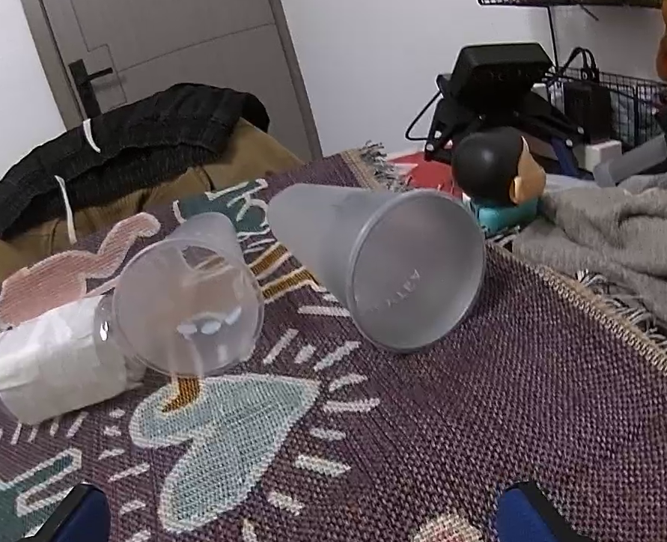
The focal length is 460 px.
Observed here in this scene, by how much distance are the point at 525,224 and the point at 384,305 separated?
6.48 inches

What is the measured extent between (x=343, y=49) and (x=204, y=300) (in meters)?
1.288

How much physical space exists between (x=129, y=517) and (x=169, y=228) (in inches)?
13.60

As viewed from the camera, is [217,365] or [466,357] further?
[217,365]

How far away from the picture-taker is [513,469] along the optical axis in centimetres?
16.5

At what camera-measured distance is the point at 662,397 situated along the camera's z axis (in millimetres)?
167

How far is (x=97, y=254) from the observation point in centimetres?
46.1

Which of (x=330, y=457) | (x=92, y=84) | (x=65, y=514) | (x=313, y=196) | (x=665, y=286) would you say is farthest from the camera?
(x=92, y=84)

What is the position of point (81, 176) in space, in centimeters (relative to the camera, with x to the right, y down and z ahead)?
(-38.6, -16.3, 63.7)

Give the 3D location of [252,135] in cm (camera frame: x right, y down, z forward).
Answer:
(-11.2, -19.8, 64.0)

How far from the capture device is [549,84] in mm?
449

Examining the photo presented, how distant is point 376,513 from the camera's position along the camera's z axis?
161 mm

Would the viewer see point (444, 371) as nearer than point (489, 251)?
Yes

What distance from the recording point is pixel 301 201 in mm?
331

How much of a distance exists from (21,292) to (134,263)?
30.7 centimetres

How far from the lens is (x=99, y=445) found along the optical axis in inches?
9.13

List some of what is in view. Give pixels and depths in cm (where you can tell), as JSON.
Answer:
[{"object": "clear cup", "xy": [184, 312]}, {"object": "doll", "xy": [498, 170], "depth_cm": 30.3}, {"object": "grey blanket", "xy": [648, 260], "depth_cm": 22.9}, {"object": "woven cloth", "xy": [521, 409], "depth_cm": 19.1}, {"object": "white paper roll", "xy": [64, 364], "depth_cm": 23.7}, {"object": "frosted cup", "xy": [386, 267], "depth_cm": 22.7}]

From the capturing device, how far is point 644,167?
1.048 feet
